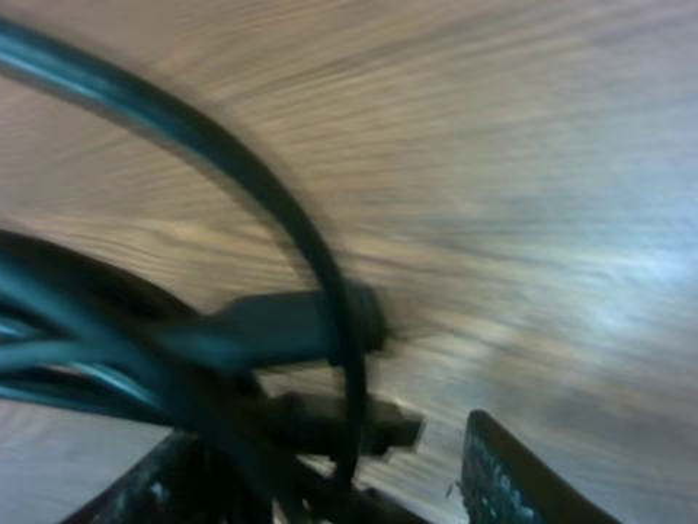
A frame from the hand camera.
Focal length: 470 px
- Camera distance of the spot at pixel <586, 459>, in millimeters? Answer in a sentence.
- The camera sees the spot at pixel <586, 459> at a depth of 165 mm.
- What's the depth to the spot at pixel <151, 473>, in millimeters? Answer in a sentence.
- Measured from the camera, the spot at pixel <151, 473> is 65 mm away.
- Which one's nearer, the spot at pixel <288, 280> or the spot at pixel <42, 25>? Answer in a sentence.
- Depth-wise, of the spot at pixel <288, 280> and the spot at pixel <42, 25>, the nearer is the spot at pixel <288, 280>.
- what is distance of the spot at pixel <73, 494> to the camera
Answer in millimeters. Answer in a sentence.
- From the lens, the spot at pixel <73, 494> is about 327 mm away.
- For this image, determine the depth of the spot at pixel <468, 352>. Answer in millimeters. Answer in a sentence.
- From the lens, the spot at pixel <468, 352> is about 192 mm away.
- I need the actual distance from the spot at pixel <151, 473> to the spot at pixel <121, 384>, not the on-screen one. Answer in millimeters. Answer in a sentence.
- Between the spot at pixel <151, 473> and the spot at pixel <121, 384>, the distance is 14 mm.
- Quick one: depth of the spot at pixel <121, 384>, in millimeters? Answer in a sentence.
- The z-distance from the camera to the spot at pixel <121, 384> is 71 mm.
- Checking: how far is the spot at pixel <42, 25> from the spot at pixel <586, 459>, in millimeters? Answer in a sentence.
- The distance from the spot at pixel <42, 25> to the spot at pixel <586, 459> is 560 mm.
